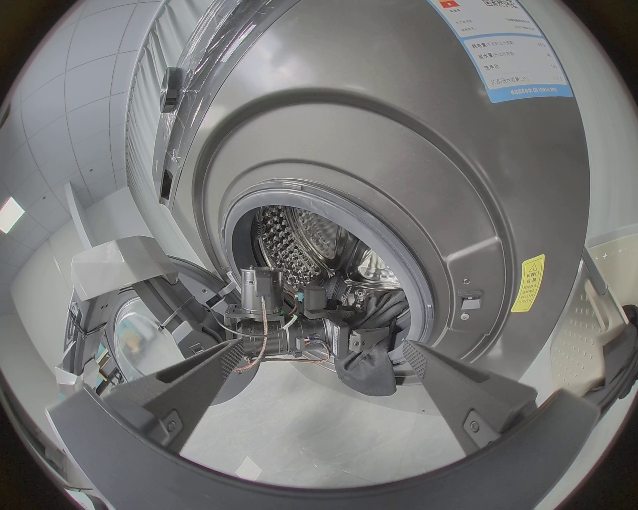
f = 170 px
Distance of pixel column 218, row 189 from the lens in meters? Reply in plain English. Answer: 0.199 m, roughly.
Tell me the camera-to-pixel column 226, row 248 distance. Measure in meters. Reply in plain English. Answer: I'd estimate 0.270 m.
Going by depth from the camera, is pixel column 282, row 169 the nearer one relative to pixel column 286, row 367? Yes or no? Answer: Yes
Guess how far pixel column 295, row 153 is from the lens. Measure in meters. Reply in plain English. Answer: Roughly 0.124 m.
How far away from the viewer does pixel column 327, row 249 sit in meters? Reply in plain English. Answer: Maybe 0.578 m.
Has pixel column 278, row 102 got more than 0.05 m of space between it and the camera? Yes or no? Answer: Yes
